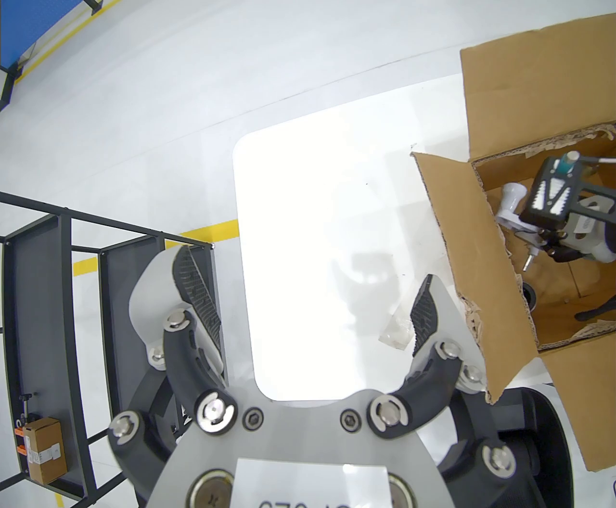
Find the distance between the worktop at 314,192 and the camera.
[a] 4.3 inches
[b] 40.3 inches
[c] 19.1 inches
[d] 9.0 inches
[c] 19.1 inches
What is the true 3D distance from the worktop at 314,192 to point 155,348?
[a] 74.1 inches
[b] 17.4 inches
[c] 35.9 inches
[b] 17.4 inches
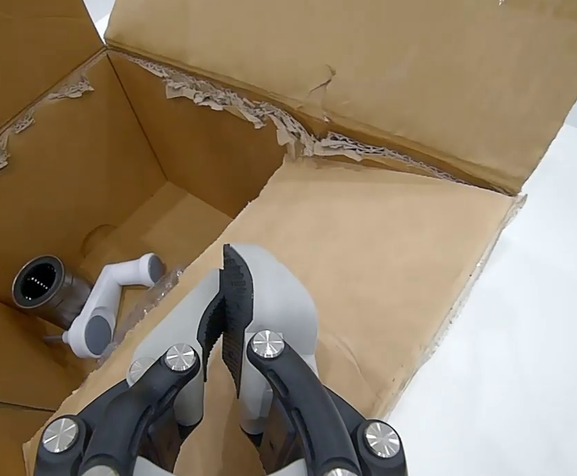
Find the distance between point 376,325 and the camera.
[a] 5.3 inches
[b] 3.0 inches
[a] 5.3 inches
What is the true 3D distance from point 149,389 to point 540,176?
[a] 7.9 inches
[b] 16.0 inches
[c] 11.2 inches
[b] 16.0 inches
